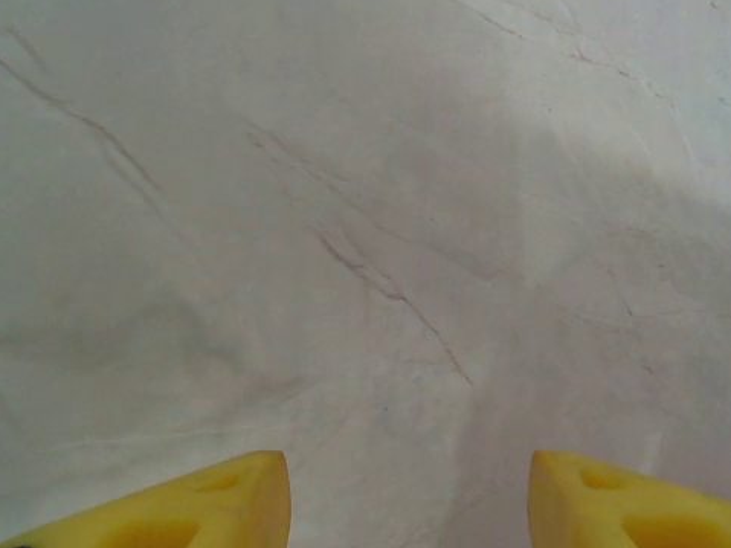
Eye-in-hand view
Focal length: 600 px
| pixel (95, 139) depth from viewpoint | 104 millimetres |
| pixel (110, 373) depth from viewpoint | 107 millimetres |
| pixel (334, 458) depth from viewpoint | 126 millimetres |
